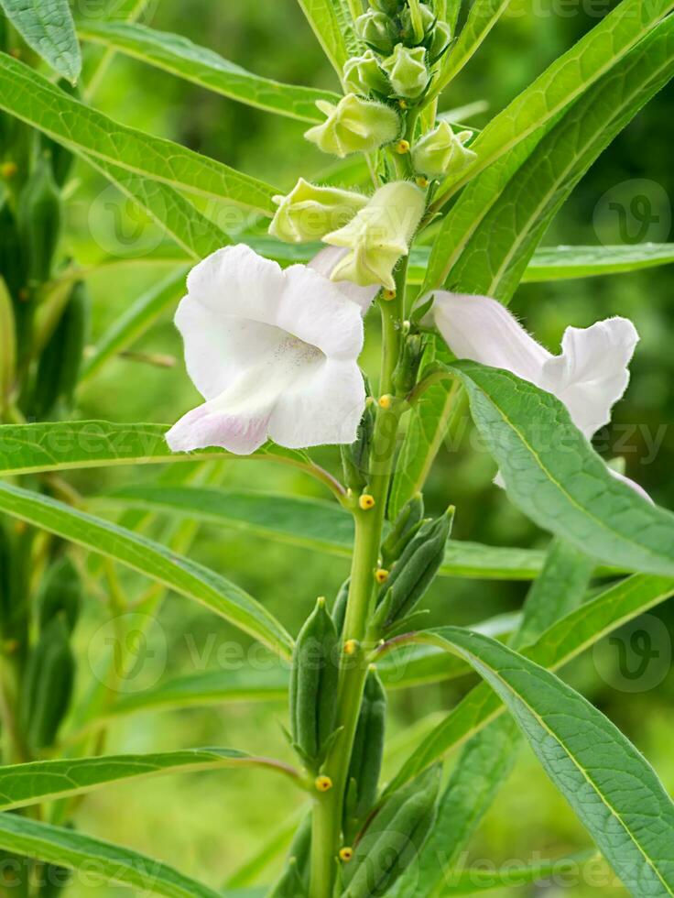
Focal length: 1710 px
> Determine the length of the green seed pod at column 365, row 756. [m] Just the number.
0.027
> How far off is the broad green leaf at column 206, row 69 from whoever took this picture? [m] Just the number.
0.291
